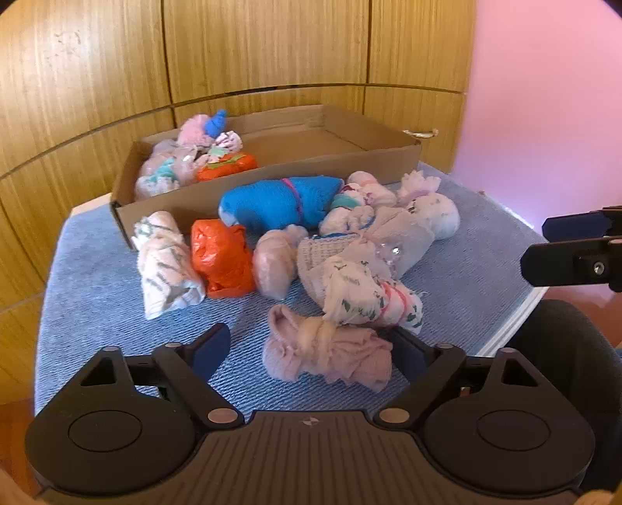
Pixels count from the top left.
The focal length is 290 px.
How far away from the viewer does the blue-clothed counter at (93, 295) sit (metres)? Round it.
0.18m
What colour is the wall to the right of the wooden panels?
Pink
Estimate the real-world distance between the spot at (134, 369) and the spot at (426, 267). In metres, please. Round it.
0.19m
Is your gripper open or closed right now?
Your gripper is open.
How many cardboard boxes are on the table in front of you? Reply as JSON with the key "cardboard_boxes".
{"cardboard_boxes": 1}
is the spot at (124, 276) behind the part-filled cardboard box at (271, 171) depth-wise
no
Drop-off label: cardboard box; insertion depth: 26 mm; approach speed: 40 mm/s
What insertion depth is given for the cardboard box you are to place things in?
The insertion depth given for the cardboard box is 26 mm.
